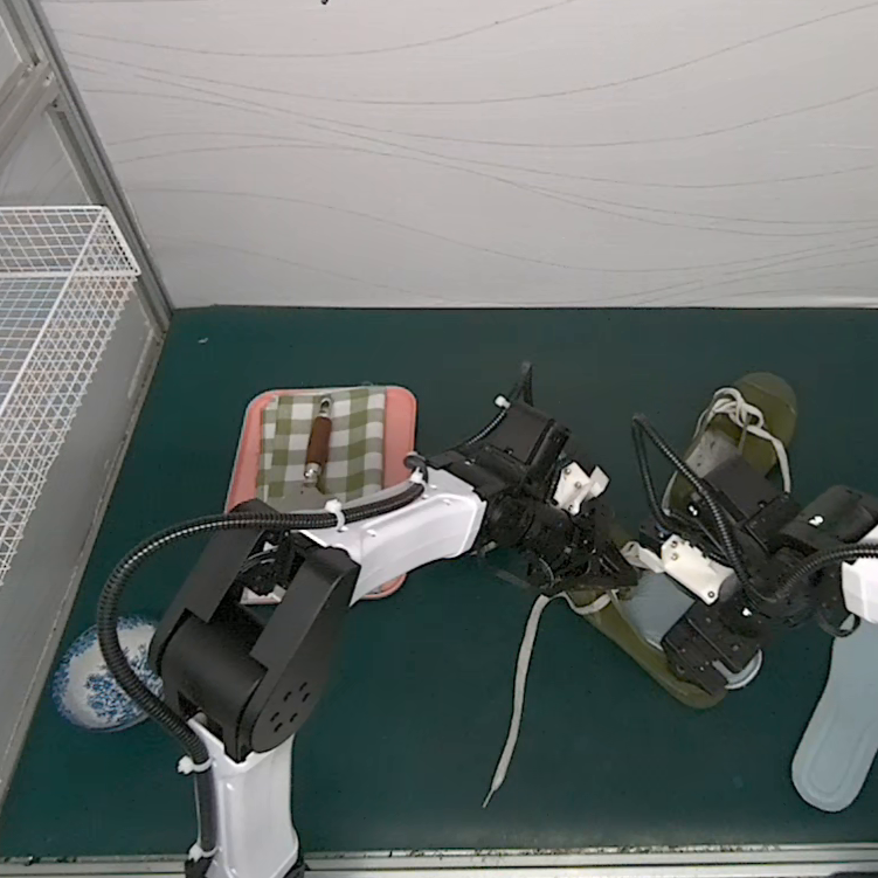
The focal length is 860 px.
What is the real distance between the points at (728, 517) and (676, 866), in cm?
35.3
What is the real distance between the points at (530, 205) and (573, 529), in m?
0.51
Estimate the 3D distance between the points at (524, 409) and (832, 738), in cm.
45.5
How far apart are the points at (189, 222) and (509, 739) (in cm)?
77.0
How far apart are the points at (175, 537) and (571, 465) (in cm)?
46.8
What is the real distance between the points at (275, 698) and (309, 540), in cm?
9.5
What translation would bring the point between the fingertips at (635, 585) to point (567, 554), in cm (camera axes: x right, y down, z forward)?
-7.2, -4.4, -6.8
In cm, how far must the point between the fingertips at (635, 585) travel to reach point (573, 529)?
11.2
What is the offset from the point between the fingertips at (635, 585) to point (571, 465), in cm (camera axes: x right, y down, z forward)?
-6.6, -12.2, 0.9
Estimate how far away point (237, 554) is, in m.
0.52
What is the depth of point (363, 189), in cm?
109.8
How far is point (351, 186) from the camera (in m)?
1.09
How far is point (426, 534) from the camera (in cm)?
62.3
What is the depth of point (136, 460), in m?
1.07
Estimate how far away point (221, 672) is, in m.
0.50
